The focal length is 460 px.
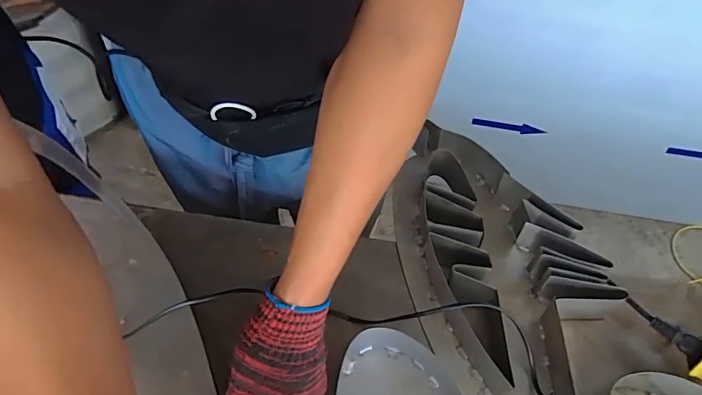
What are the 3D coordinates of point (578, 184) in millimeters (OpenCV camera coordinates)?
(1051, -60, 2047)

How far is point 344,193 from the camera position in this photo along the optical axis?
36.4 cm

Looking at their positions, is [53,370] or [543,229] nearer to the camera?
[53,370]

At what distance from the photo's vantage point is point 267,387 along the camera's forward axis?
373 mm

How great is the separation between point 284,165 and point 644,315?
46.3 cm

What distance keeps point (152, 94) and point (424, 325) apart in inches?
16.41

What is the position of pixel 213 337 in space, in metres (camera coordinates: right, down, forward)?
(-0.131, 0.135, 0.451)

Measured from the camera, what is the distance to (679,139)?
174.5 cm

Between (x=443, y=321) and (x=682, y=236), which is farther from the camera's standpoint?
(x=682, y=236)

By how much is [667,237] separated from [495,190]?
1.203 m

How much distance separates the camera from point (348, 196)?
364 millimetres

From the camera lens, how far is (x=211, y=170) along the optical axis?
0.645 meters

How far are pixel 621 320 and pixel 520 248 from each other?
0.136 meters

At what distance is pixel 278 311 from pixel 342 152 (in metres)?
0.137

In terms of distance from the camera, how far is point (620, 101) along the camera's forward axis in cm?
199.6

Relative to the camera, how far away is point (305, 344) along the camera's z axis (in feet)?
1.241

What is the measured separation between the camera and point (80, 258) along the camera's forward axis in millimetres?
328

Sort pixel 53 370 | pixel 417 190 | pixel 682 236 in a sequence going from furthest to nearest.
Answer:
pixel 682 236
pixel 417 190
pixel 53 370

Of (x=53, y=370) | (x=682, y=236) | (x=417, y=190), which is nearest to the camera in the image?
(x=53, y=370)

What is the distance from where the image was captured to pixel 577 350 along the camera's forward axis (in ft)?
1.574

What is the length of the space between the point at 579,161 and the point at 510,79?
68.5cm

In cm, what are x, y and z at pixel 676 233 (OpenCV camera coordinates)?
(107.3, 11.9, 143.6)

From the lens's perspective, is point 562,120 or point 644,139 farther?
point 562,120
